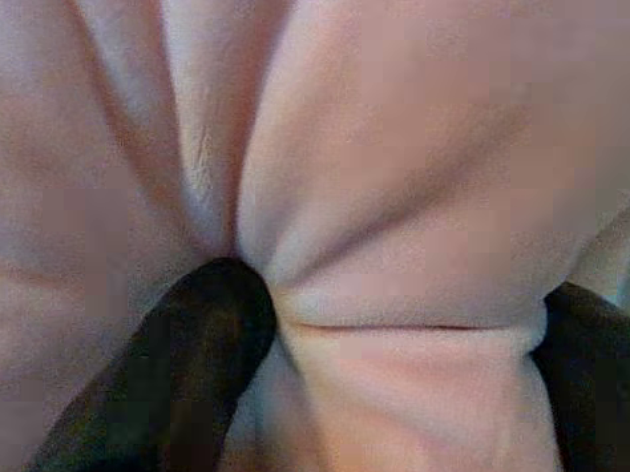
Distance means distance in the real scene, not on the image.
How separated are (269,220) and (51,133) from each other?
30 millimetres

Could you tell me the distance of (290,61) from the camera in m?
0.064

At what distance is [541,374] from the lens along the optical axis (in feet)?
0.258

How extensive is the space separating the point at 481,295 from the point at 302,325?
1.18 inches

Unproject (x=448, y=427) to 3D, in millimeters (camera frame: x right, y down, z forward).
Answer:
(18, 26, 70)

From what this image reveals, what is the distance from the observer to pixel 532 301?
0.239 ft

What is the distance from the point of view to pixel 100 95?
0.234 feet

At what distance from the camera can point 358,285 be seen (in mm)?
75

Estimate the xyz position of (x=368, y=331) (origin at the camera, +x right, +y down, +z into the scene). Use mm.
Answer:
(8, 14, 77)

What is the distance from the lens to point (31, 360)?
0.078 meters

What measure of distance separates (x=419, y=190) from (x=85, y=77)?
45 mm

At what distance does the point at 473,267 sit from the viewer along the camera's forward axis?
0.068 meters

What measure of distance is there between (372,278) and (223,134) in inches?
1.10

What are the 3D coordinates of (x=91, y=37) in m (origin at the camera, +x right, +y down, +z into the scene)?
(-0.028, -0.025, 0.068)

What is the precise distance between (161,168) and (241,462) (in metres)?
0.048

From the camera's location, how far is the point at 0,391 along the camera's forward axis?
7.5cm

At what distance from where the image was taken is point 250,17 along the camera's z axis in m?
0.063

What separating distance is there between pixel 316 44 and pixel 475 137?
0.069 ft
